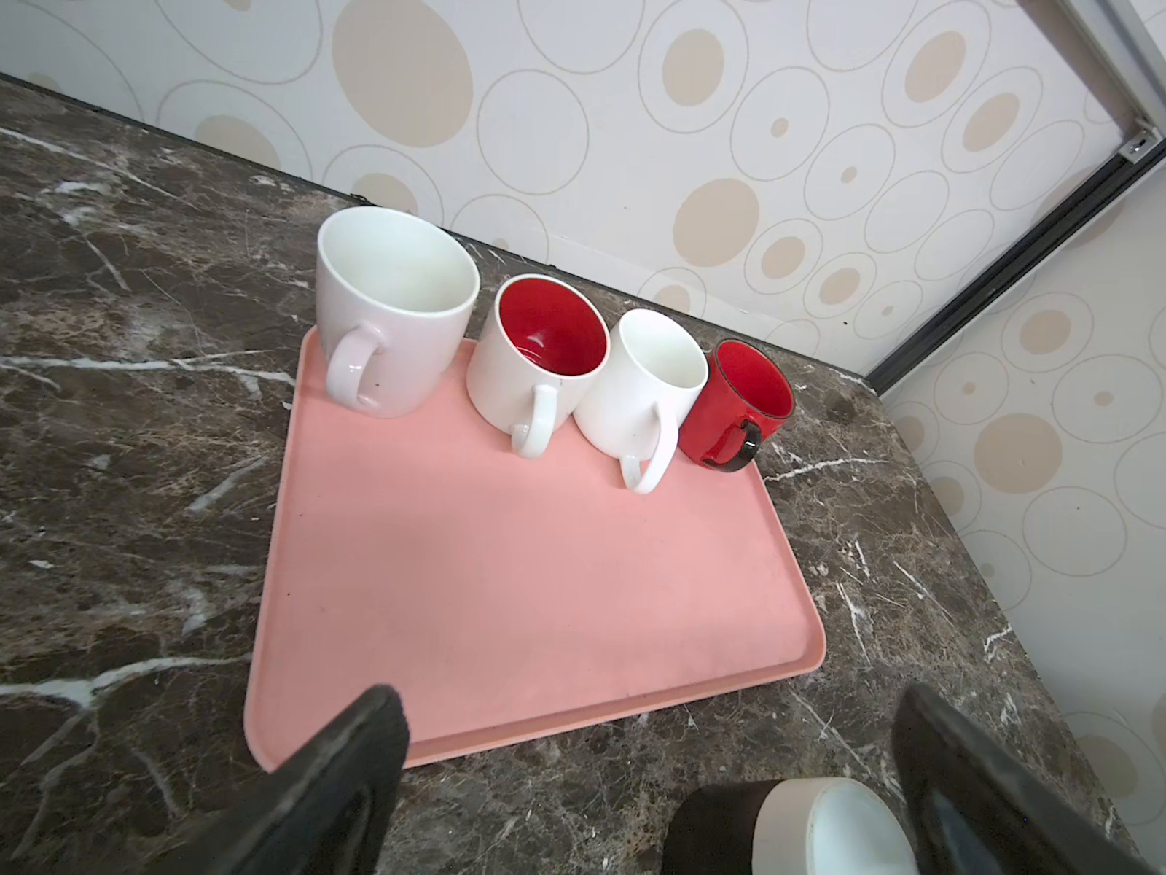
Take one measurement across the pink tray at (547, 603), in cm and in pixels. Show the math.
Actual size ≈ 38.3 cm
Opposite edges: (271, 547), (808, 593)
Size in the image = √((808 - 271)² + (593 - 547)²) = 539 px
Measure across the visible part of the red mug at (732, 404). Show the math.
Actual size ≈ 11.7 cm
Opposite edges: (687, 455), (771, 361)
Size in the image = √((771 - 687)² + (455 - 361)²) = 126 px
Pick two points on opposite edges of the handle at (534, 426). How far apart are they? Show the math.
Actual size ≈ 4.8 cm
Opposite edges: (522, 457), (550, 385)
Size in the image = √((550 - 522)² + (457 - 385)²) = 77 px
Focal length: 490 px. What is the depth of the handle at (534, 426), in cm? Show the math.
Depth = focal length · actual size / size in the image = 490 · 4.8 / 77 = 30.5 cm
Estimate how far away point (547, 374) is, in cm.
31.0
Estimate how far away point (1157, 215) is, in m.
0.58
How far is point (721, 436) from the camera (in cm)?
42.2
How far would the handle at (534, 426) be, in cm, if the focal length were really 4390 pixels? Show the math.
Depth = focal length · actual size / size in the image = 4390 · 4.8 / 77 = 273.7 cm
